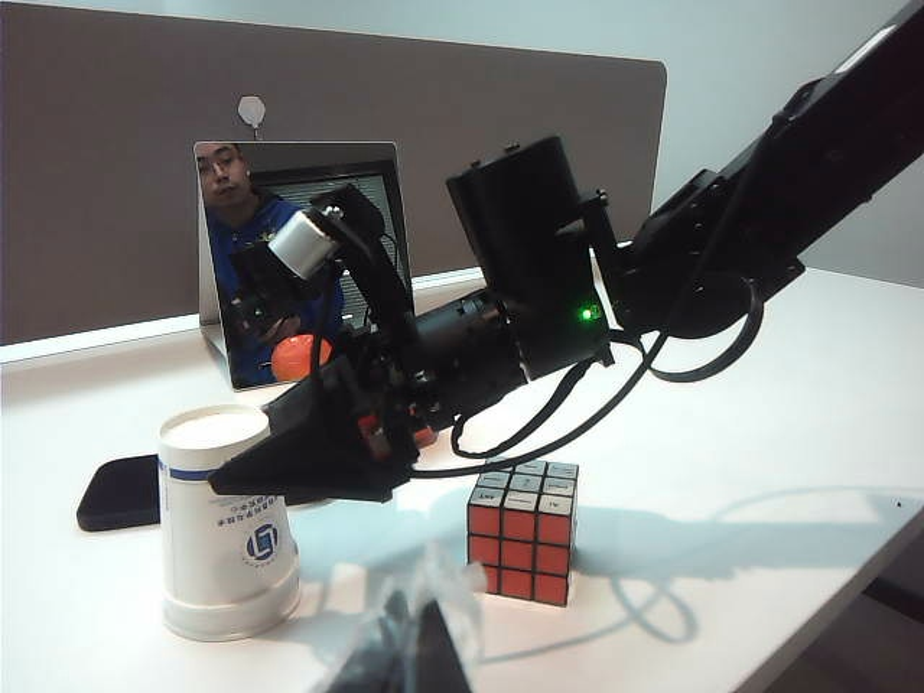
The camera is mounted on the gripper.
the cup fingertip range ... 0.260 m
